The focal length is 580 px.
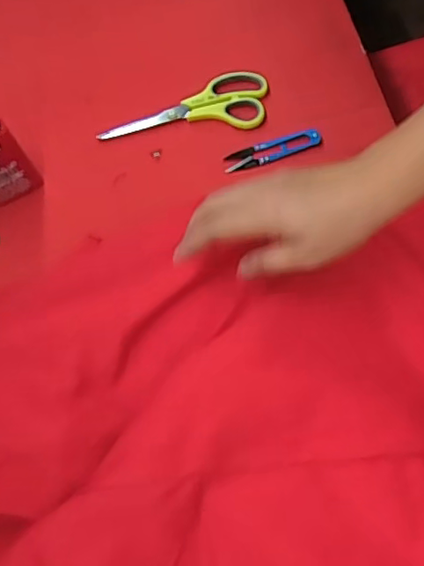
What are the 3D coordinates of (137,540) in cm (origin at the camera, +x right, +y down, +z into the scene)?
(-5.1, 18.4, 45.6)

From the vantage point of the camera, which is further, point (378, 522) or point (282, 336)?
point (282, 336)

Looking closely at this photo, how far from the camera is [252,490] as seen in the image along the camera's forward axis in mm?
451

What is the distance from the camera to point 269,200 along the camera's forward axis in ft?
1.422

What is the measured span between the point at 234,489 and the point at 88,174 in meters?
0.337

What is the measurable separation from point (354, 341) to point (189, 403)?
145 mm

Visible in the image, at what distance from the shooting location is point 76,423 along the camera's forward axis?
1.574 feet

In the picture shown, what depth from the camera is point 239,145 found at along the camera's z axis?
594mm

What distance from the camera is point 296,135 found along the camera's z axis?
0.589 meters

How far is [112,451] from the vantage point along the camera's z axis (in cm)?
47.2

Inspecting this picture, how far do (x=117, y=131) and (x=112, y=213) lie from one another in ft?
0.328

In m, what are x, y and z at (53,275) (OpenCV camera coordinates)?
(-0.143, -0.010, 0.550)

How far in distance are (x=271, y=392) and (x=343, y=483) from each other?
0.279 feet

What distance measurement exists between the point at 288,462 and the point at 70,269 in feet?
0.846

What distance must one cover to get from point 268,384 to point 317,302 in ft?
0.267

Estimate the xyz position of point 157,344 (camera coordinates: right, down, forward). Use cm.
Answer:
(-4.4, 4.8, 50.3)

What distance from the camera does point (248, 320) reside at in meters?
0.494

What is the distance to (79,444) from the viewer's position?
47.4cm

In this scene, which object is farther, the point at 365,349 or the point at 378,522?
the point at 365,349

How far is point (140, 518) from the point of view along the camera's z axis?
458mm
